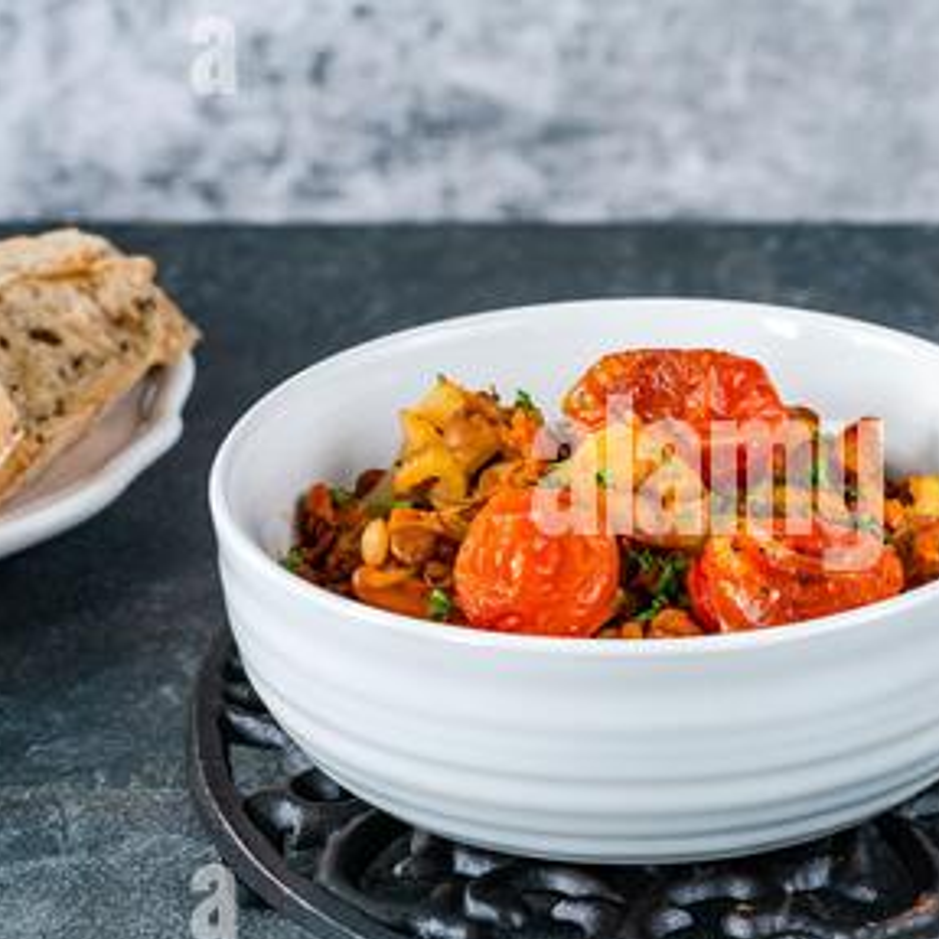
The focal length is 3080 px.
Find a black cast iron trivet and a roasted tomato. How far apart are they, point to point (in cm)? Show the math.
Black cast iron trivet: at (741, 901), depth ≈ 54.8 cm
Roasted tomato: at (676, 389), depth ≈ 59.2 cm
Gap in the image plane ≈ 9.4 cm
Depth gap = 59.2 − 54.8 = 4.4 cm
Distance = √(gap in the image plane² + depth gap²) = √(9.4² + 4.4²) = 10.4 cm
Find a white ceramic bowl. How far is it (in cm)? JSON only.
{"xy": [647, 699], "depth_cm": 51.1}
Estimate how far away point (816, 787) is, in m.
0.53
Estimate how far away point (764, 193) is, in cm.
97.5
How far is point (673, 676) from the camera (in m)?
0.51
